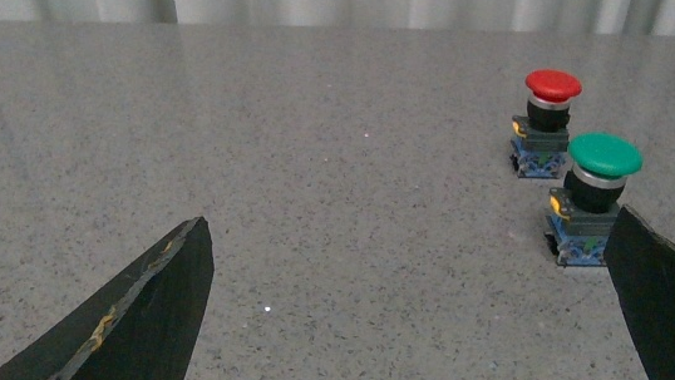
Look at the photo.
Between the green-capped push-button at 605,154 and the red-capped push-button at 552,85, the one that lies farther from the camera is the red-capped push-button.
